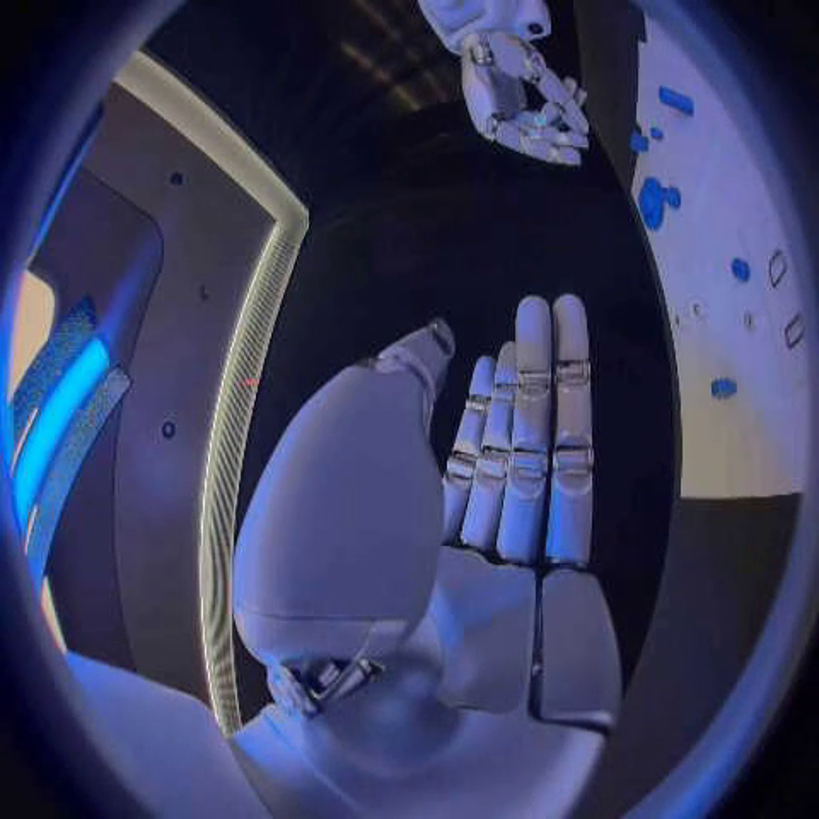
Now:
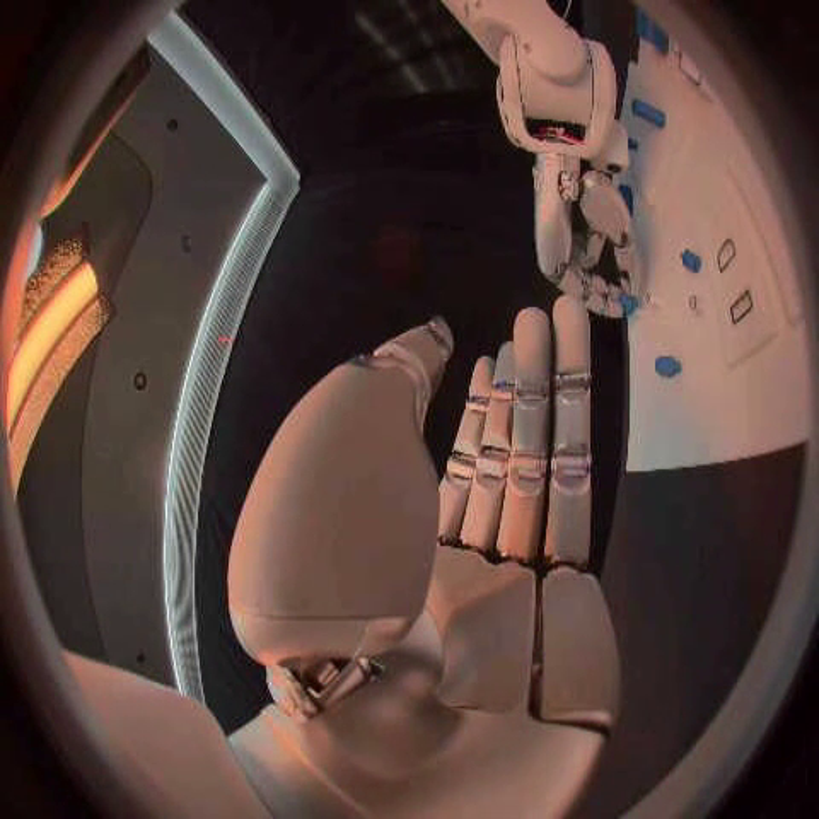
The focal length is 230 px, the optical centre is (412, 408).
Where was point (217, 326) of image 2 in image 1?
[241, 370]
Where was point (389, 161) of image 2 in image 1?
[395, 184]
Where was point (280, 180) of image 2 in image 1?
[289, 218]
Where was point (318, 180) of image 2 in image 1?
[326, 213]
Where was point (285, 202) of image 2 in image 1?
[297, 240]
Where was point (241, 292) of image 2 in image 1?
[262, 334]
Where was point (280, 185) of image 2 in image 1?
[290, 223]
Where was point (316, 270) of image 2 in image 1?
[334, 304]
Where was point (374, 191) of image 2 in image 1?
[384, 217]
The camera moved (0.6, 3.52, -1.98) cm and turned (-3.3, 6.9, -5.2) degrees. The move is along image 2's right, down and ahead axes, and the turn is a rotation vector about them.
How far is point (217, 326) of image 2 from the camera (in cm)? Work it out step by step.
Same point in image 1: (241, 370)
Lens distortion: too large to triangulate
Depth by eye ≈ 97.1 cm
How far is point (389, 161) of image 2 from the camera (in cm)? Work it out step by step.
Same point in image 1: (395, 184)
Lens distortion: too large to triangulate
Depth by eye ≈ 91.8 cm
